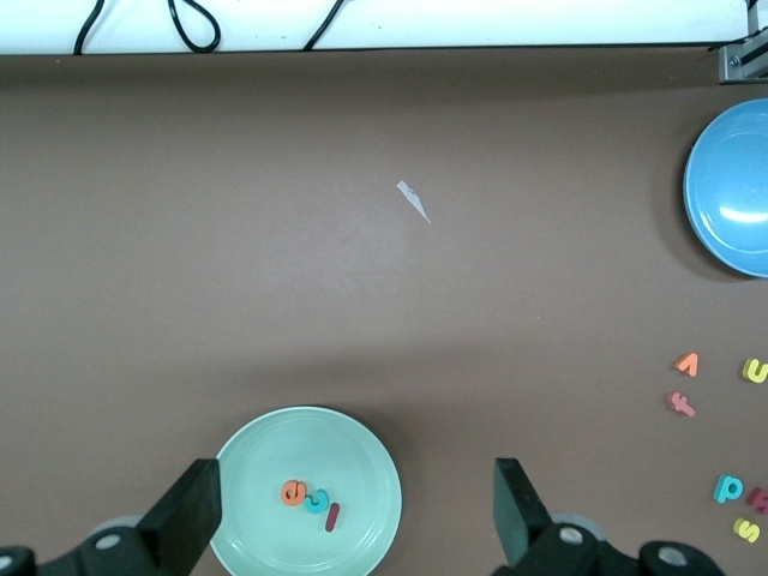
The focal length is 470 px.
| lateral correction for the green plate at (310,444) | left |
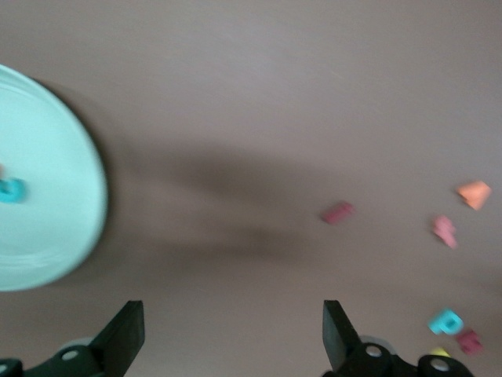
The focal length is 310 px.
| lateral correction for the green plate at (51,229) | left |
